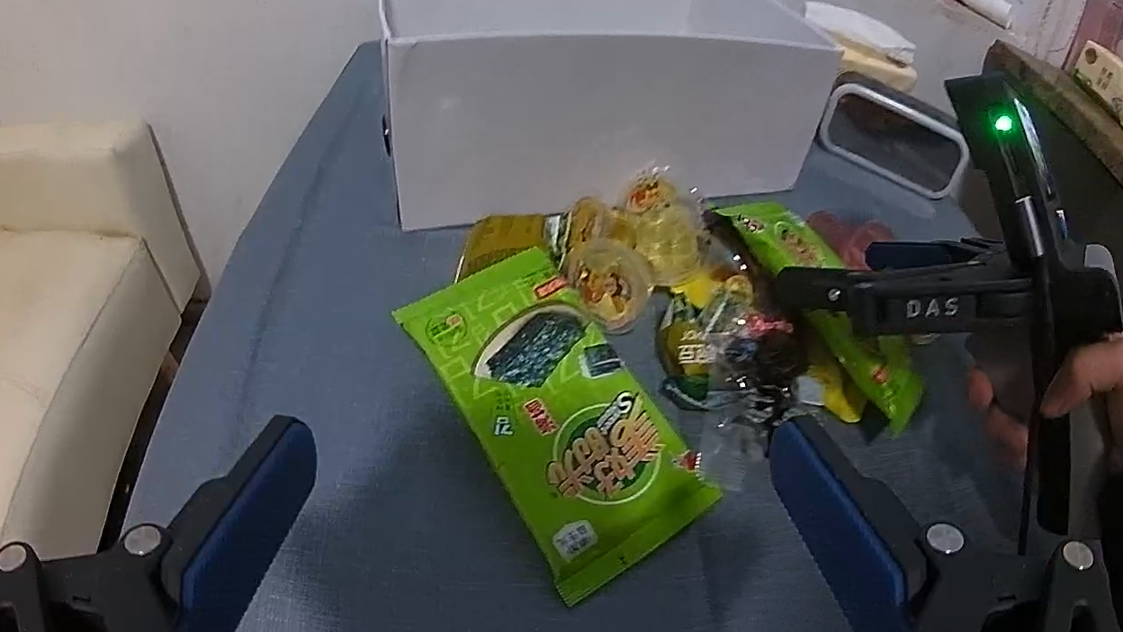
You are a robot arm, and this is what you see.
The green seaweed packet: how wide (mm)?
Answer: 69 mm
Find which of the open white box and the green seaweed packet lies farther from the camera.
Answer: The open white box
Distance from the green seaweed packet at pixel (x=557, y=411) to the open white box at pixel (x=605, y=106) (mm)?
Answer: 165 mm
